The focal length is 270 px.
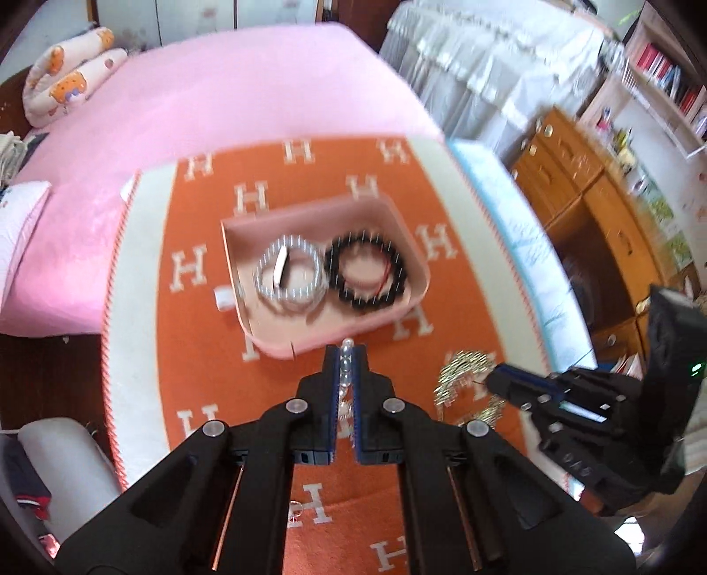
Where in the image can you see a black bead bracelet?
(365,274)

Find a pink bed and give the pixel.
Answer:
(199, 102)

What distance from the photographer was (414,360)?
0.837 feet

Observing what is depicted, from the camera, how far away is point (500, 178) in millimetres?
421

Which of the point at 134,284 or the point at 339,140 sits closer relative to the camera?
the point at 134,284

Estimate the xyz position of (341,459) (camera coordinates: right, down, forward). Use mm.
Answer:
(-5, 161, 204)

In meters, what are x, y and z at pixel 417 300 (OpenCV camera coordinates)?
(0.062, 0.020, 0.235)

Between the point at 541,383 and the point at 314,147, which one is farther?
the point at 314,147

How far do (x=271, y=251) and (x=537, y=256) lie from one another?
382 mm

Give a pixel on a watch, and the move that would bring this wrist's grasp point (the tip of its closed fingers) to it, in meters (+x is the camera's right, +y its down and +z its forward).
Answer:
[290, 277], offset (-0.058, -0.036, 0.142)

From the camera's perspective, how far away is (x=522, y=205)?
40.0 centimetres

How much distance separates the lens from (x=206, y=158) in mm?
336

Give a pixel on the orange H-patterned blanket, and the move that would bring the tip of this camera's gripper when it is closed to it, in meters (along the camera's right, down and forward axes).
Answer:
(199, 336), offset (-0.143, 0.022, 0.102)

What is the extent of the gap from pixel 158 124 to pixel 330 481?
35.34 inches

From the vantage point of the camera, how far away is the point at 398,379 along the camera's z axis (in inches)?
9.64

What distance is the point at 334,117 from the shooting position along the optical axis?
620mm

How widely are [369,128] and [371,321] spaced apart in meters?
0.57

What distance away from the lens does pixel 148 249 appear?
0.26 meters

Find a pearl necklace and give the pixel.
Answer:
(343,381)

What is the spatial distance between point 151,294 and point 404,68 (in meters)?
1.96

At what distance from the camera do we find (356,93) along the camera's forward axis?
2.312 ft

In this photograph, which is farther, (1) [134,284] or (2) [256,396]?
(1) [134,284]

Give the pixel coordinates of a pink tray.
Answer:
(398, 305)
